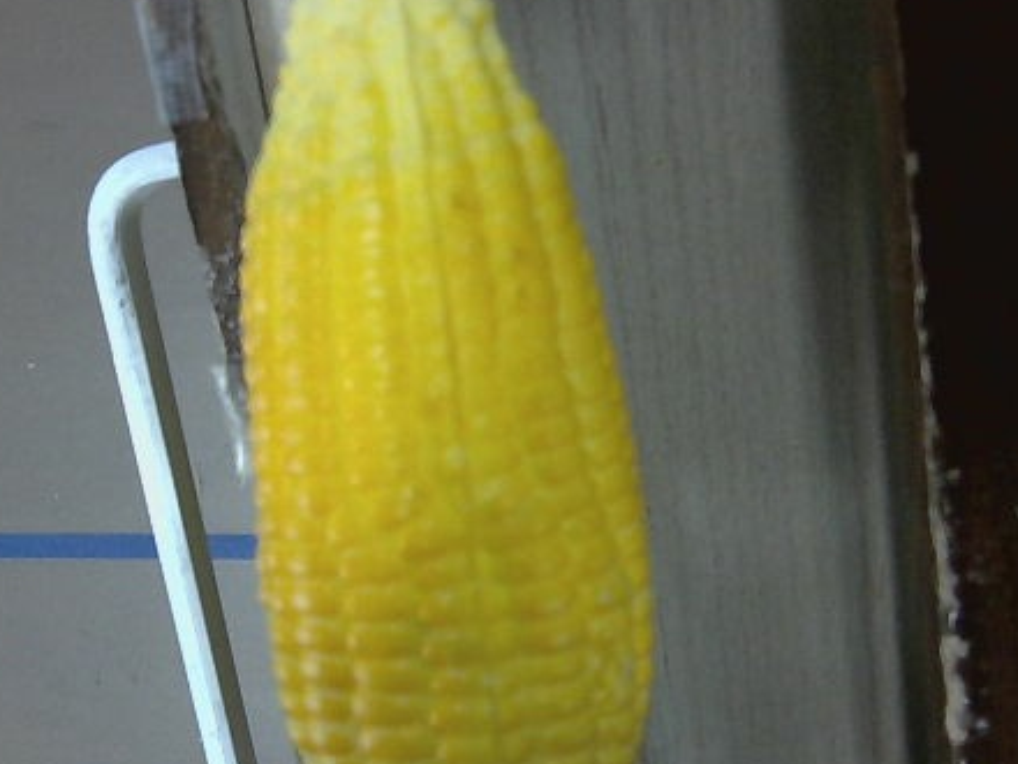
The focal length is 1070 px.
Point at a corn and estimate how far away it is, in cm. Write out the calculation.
Location: (456, 573)
Edge pixels: (253, 422), (622, 398)
Span in pixels = √((622 − 253)² + (422 − 398)²) = 370 px
Physical span ≈ 4.3 cm
Depth = focal length × physical span ÷ span in pixels = 1070 × 4.3 ÷ 370 = 12.4 cm
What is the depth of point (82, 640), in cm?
41.5
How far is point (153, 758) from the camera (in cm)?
42.4
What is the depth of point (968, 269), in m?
0.15
